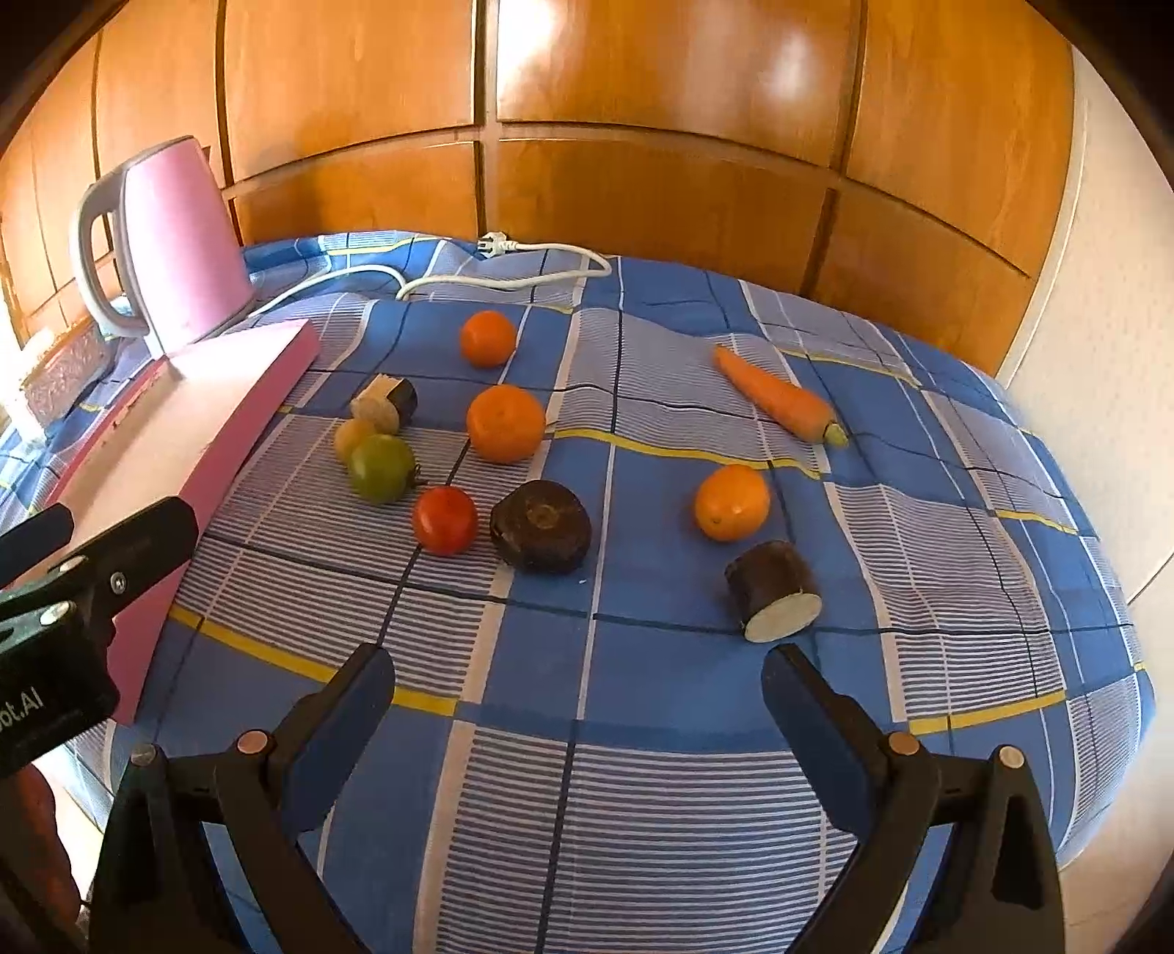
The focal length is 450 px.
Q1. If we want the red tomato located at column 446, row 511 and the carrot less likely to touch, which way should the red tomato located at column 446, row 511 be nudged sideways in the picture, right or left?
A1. left

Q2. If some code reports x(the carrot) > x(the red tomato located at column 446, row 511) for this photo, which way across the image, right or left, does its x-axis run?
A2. right

